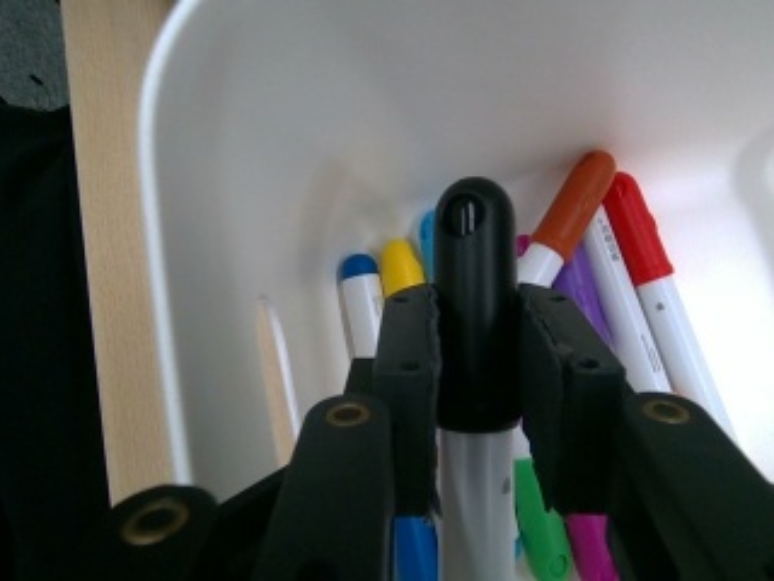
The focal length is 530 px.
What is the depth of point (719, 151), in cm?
22.3
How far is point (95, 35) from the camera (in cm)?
22.9
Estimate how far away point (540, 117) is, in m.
0.16
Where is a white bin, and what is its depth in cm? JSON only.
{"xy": [330, 105], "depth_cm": 12.4}
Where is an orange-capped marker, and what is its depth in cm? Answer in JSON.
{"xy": [557, 236], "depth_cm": 19.4}
